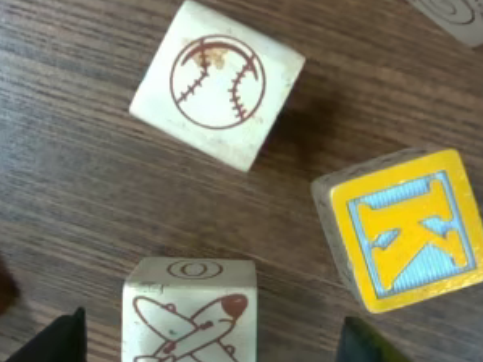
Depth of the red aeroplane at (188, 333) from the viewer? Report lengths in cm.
11.5 centimeters.
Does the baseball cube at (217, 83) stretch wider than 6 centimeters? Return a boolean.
False
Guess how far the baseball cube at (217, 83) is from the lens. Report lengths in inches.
4.5 inches.
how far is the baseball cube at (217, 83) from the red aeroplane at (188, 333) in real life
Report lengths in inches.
2.2 inches.
